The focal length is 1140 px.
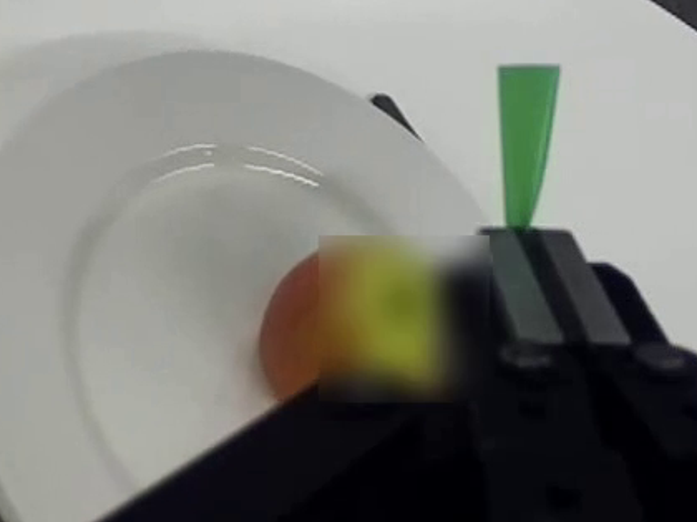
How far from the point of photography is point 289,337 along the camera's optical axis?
1.335 feet

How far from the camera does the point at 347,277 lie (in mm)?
400

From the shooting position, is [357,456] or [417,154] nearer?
[357,456]

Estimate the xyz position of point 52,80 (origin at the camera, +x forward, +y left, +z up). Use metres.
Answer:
(0.446, 0.119, 0.073)

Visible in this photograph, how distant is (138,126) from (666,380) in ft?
1.11

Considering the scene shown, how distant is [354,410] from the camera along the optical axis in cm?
11.9

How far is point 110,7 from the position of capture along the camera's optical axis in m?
0.48

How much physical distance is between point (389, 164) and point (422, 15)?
0.430 ft

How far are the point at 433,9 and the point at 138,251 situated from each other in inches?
10.21

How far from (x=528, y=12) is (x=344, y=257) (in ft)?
1.00

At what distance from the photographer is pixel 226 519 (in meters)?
0.10

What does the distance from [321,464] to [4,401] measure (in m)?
0.27

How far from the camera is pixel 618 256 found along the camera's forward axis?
1.934 ft

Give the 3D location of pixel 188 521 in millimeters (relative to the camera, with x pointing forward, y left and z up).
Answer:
(101, 14, -23)

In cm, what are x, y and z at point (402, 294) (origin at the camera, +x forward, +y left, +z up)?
(39.3, -1.8, -1.1)

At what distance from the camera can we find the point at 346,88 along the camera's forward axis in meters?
0.54

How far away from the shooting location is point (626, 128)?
0.65 meters

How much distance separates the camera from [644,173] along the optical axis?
0.64 metres

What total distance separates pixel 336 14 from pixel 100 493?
0.29 m
